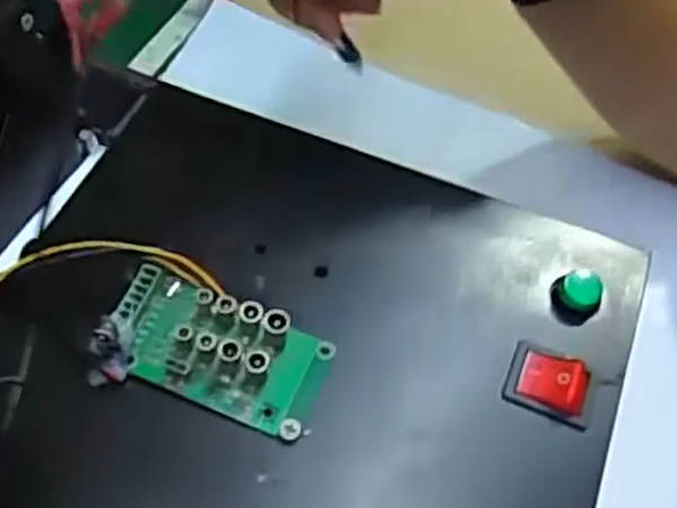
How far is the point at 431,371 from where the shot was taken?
38.4cm

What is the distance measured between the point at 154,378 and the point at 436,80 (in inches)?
9.76

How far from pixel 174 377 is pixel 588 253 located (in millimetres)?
193

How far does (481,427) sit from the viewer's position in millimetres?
396

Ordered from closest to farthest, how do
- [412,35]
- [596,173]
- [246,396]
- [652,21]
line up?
[246,396]
[652,21]
[412,35]
[596,173]

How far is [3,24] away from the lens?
32.0 cm

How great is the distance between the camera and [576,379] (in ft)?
0.931

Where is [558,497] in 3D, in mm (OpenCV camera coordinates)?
(109, 121, 403)

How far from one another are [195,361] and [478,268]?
141 mm

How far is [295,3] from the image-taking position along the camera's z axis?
30.0 cm

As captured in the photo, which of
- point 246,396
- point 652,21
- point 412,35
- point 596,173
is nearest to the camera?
point 246,396

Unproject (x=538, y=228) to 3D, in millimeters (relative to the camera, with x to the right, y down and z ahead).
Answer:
(87, -11, 353)

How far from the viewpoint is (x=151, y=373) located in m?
0.282

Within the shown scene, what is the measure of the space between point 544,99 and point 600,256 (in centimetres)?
16.2

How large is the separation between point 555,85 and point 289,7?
233mm

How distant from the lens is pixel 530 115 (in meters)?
0.503

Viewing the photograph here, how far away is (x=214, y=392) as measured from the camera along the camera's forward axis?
0.923 feet

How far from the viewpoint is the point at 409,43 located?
400 millimetres

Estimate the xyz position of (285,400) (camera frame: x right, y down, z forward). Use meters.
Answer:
(-0.019, 0.052, 0.283)

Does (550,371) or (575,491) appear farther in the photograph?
(575,491)

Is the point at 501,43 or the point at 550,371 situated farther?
the point at 501,43

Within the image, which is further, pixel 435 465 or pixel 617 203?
pixel 617 203

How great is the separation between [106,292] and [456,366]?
0.554 ft
